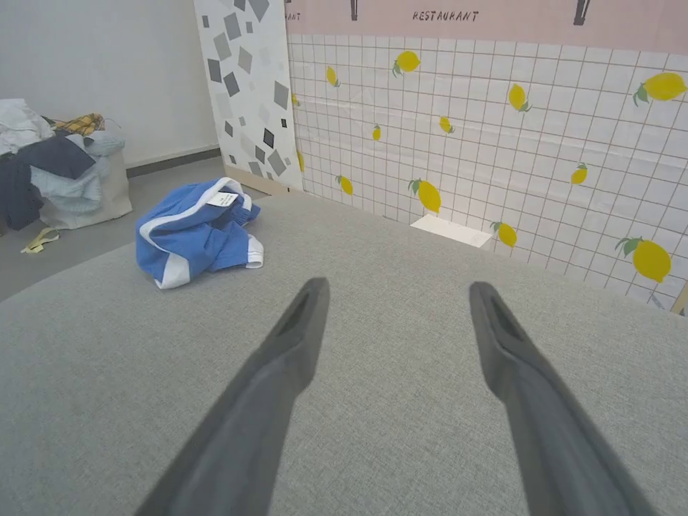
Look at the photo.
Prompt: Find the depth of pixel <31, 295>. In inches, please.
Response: 18.0 inches.

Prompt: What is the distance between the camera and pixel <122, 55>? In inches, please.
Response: 66.3 inches.

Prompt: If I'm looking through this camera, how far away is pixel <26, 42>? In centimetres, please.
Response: 145.1 centimetres.

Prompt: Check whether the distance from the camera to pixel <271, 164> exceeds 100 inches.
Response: No.

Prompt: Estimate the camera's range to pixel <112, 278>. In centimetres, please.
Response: 46.1 centimetres.

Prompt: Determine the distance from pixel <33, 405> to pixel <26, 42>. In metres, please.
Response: 1.776 metres.

